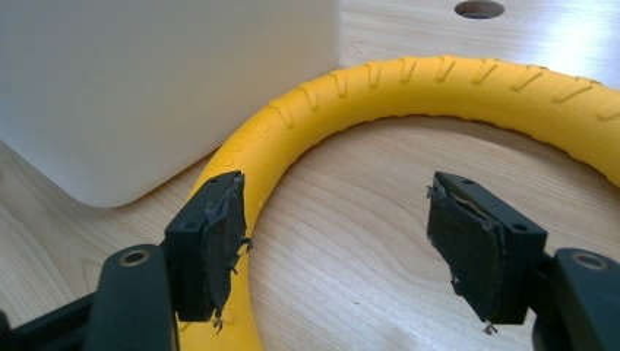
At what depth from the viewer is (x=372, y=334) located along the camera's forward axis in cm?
15.1

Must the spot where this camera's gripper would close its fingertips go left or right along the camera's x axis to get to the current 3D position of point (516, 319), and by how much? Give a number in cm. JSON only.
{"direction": "right", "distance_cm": 3.8}

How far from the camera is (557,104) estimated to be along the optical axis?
0.190 metres

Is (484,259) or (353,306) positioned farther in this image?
(353,306)

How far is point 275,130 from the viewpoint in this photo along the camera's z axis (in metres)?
0.202

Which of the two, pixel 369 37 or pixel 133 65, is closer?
pixel 133 65

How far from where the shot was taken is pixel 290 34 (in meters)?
0.230

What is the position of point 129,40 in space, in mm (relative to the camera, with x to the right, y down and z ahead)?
(-93, -70, 163)

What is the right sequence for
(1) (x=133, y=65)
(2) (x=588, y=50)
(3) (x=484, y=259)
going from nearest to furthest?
(3) (x=484, y=259), (1) (x=133, y=65), (2) (x=588, y=50)

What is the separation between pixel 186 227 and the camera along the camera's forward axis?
0.227ft

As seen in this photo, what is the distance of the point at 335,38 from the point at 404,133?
0.333 ft

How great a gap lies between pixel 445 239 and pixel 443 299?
8.5 cm

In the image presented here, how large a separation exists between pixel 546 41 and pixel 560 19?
0.153ft

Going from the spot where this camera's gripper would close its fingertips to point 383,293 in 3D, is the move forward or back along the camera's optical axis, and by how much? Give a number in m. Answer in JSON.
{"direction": "forward", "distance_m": 0.050}

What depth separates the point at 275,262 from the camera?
0.181m

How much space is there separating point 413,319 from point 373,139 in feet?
0.412

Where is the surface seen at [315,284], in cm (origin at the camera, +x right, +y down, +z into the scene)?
(0.3, 5.8, 17.0)

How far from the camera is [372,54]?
0.311m

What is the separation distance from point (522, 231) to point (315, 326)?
118 millimetres

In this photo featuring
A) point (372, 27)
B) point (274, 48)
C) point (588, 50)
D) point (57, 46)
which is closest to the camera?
point (57, 46)

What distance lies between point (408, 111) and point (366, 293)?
0.138 m

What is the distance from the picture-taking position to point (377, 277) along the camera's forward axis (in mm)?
168

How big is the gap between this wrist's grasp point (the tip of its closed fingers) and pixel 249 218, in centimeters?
8.0

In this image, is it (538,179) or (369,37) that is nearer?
(538,179)

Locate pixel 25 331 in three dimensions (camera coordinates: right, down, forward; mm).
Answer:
(-50, 28, 56)

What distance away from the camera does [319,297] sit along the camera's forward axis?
0.542ft

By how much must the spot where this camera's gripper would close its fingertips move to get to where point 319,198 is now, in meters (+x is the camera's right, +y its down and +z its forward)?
(-0.002, 0.008, 0.094)
